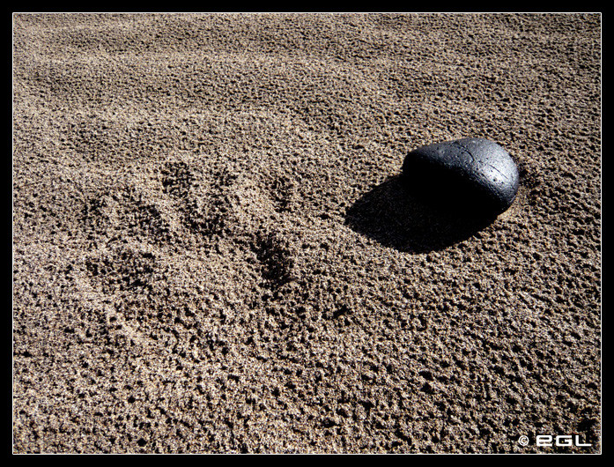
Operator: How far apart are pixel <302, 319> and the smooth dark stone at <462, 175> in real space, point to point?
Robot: Around 11.7 cm
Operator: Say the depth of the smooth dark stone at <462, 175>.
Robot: Around 29.3 cm
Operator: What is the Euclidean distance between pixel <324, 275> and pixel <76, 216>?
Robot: Around 15.5 cm
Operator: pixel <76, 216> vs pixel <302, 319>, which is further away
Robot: Pixel <76, 216>
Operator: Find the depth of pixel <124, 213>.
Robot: Around 31.8 cm
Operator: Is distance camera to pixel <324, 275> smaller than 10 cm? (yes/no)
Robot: No
